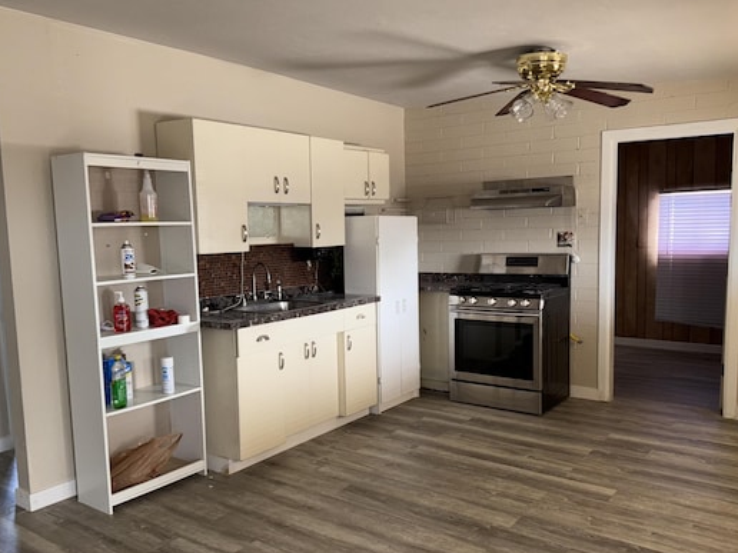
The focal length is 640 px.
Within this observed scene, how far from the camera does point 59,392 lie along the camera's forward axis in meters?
3.39

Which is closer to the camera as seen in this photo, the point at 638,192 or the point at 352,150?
the point at 352,150

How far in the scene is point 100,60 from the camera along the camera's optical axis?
11.6 ft

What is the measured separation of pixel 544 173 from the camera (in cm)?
544

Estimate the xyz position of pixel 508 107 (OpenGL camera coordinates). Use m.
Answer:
(0.81, 0.98, -3.82)

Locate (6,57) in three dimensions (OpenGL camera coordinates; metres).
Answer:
(-1.76, 1.06, -3.13)

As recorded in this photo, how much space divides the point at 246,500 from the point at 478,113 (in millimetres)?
3830

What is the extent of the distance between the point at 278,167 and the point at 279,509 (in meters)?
2.13

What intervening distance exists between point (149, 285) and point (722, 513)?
3346 millimetres

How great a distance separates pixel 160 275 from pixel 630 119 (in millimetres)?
3703

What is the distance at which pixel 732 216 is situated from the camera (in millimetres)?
4760

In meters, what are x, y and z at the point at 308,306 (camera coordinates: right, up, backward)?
(-0.41, -0.20, -4.36)

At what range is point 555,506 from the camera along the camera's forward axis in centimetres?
333

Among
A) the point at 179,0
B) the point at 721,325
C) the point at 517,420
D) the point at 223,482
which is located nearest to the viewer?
the point at 179,0

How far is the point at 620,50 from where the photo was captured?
159 inches

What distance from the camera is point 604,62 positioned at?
432 cm

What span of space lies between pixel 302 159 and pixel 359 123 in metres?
1.22

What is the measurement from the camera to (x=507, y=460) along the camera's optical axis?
3.98 metres

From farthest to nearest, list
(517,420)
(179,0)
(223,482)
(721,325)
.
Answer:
(721,325), (517,420), (223,482), (179,0)

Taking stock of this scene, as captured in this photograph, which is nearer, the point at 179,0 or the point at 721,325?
the point at 179,0

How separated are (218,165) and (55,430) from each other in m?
1.73

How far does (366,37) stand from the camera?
366cm

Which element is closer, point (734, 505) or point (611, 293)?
point (734, 505)
